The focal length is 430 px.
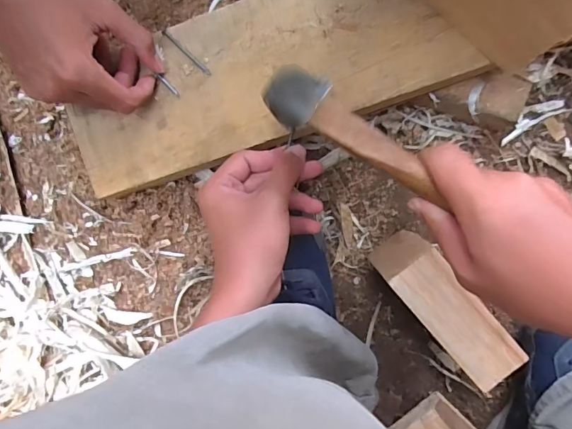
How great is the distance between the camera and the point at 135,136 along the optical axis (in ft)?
1.23

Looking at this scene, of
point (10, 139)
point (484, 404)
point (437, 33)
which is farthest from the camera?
point (484, 404)

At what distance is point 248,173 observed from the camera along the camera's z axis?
359 mm

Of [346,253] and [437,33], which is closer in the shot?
[437,33]

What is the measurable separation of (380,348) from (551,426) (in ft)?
0.56

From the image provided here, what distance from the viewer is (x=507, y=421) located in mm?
465

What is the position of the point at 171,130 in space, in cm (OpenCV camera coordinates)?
(-9.9, -7.3, 37.2)

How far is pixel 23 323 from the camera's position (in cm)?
44.7

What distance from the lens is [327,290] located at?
1.434ft

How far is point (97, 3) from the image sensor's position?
0.31 m

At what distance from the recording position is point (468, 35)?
1.121ft

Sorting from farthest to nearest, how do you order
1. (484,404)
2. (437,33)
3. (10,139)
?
(484,404), (10,139), (437,33)

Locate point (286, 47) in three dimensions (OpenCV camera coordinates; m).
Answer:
(0.000, -0.140, 0.359)

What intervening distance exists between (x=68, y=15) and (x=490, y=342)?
42.1 centimetres

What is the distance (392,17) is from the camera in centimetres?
35.2

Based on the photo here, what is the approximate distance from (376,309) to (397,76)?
0.26 metres

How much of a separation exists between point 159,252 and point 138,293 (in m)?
0.05

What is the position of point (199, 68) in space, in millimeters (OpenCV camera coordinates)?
(-74, -124, 364)

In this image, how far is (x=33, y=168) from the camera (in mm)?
435

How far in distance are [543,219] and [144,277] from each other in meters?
0.37

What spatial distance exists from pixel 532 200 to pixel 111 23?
0.31 meters

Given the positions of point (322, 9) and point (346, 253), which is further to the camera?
point (346, 253)

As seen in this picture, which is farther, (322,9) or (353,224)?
(353,224)
